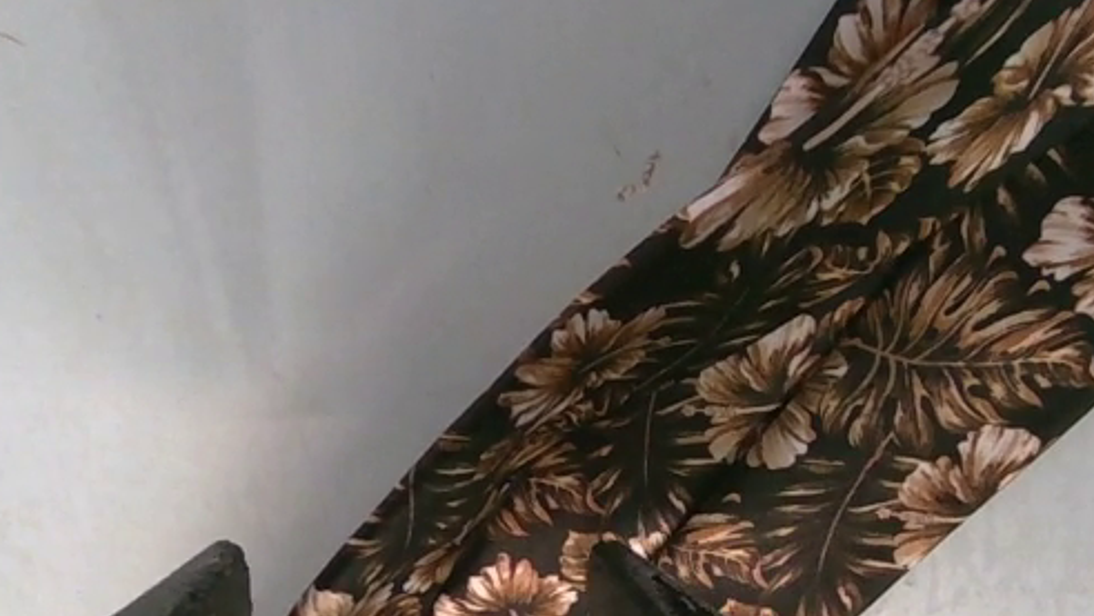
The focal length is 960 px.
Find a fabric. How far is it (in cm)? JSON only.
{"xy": [1050, 145], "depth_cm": 12.0}
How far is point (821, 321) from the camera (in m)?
0.138
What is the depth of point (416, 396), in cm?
16.0
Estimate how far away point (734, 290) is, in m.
0.137
